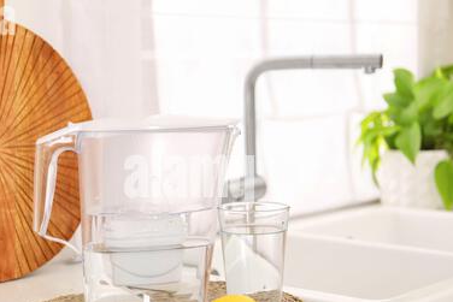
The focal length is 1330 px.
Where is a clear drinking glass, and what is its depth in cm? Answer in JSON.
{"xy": [256, 253], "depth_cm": 153.7}
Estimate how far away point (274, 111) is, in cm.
228.9
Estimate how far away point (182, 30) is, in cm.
208.5
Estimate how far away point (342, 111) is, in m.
2.461
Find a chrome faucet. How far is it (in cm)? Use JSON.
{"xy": [277, 64], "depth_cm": 207.9}
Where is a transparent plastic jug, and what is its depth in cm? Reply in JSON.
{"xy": [140, 214], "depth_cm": 154.5}
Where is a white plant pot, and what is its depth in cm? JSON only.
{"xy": [410, 179], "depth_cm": 242.3}
